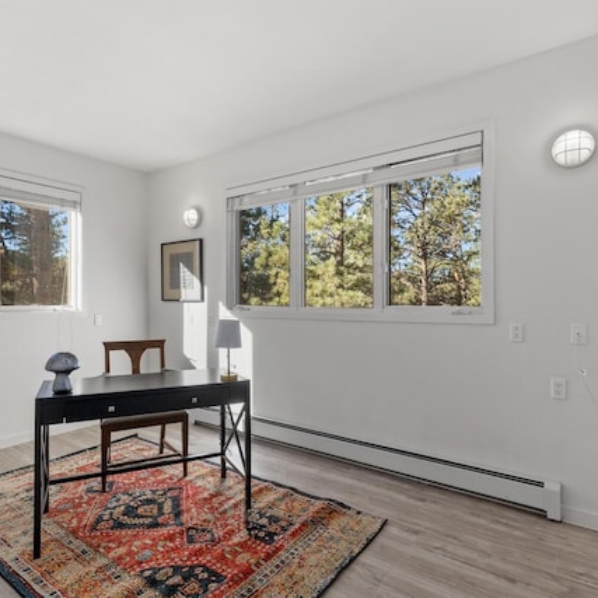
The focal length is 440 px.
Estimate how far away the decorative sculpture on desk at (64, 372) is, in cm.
227.7
